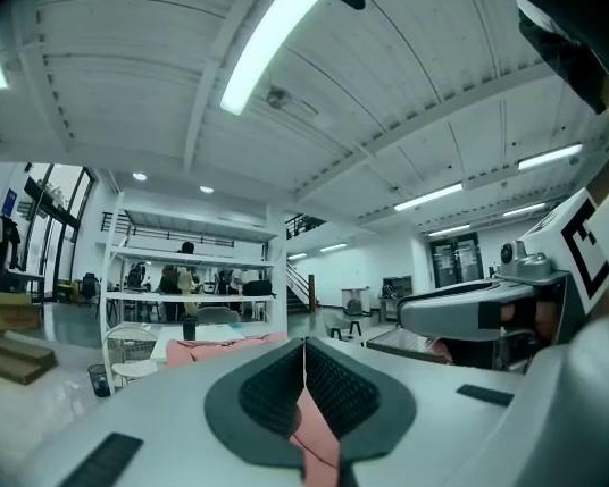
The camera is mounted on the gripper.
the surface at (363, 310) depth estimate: 187.5 in
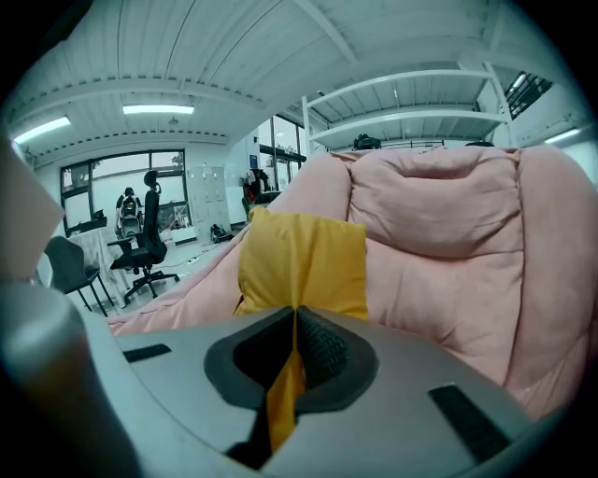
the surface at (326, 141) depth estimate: 58.7 in
